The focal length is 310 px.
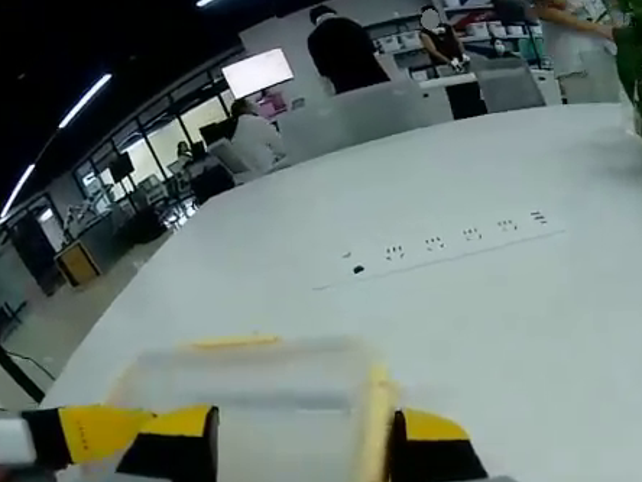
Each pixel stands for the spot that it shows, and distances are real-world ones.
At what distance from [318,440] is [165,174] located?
5.27 m

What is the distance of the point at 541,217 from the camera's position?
267 mm

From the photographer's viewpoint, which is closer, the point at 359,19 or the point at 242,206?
the point at 242,206

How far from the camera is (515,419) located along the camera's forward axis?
4.94 inches

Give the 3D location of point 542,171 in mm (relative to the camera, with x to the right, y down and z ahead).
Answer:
(321, -106, 347)

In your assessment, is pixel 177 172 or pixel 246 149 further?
pixel 177 172

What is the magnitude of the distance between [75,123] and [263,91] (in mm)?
3702

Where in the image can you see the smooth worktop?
[561, 327]

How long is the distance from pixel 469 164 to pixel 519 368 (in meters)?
0.38

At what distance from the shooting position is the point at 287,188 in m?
0.69

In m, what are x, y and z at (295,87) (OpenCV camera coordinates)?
(-0.332, -2.226, 3.999)

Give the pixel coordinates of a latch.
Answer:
[378,436]

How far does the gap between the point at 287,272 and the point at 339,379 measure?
0.20m

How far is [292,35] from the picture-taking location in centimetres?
370.8

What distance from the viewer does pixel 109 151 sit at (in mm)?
4425

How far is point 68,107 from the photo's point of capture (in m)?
3.06

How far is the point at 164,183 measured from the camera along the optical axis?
14.398 ft

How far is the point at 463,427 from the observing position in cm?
13.6

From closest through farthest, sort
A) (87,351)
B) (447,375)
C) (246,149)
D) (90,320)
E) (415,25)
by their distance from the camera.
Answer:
(447,375) → (87,351) → (246,149) → (90,320) → (415,25)

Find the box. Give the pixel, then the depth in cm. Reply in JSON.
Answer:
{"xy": [256, 436], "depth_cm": 15.7}
